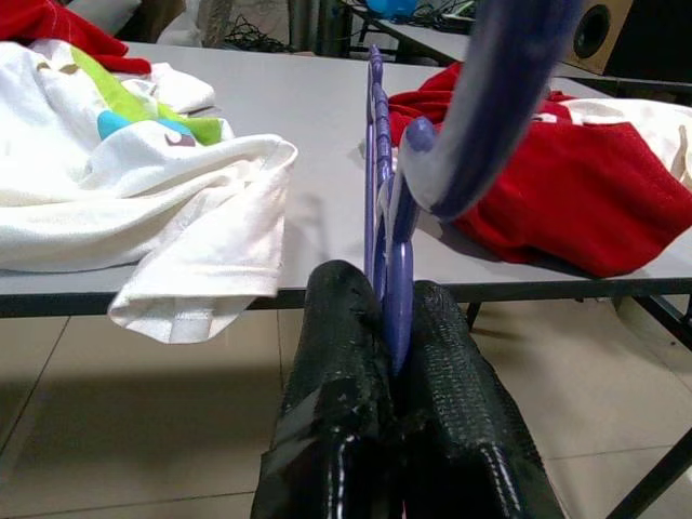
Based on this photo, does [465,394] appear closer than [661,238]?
Yes

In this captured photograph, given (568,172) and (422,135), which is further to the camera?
(568,172)

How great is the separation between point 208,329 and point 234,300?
20mm

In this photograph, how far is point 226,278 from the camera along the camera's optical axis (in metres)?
0.229

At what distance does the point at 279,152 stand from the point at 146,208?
84 mm

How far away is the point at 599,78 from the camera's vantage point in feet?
3.297

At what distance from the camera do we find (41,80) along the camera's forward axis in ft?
1.131

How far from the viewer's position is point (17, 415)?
881 mm

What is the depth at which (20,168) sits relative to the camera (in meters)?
0.286

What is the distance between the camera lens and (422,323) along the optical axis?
0.072 meters

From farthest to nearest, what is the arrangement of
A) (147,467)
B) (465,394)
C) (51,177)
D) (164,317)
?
1. (147,467)
2. (51,177)
3. (164,317)
4. (465,394)

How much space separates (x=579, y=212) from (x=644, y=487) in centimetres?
69.3

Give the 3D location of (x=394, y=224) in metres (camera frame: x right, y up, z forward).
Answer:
(0.008, 0.005, 0.072)

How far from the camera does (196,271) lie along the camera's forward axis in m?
0.224

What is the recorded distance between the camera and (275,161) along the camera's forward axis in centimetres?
27.0

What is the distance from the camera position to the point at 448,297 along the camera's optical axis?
82 mm

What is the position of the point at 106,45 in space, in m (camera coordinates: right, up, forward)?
(-0.253, 0.218, 0.458)

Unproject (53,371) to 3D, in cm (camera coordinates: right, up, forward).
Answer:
(-65.5, -26.6, 96.8)

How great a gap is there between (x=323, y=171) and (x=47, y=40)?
28.4 cm

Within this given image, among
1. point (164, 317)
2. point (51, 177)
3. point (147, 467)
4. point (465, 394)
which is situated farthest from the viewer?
point (147, 467)

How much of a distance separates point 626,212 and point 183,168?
0.286 meters

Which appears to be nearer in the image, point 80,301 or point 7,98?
point 80,301
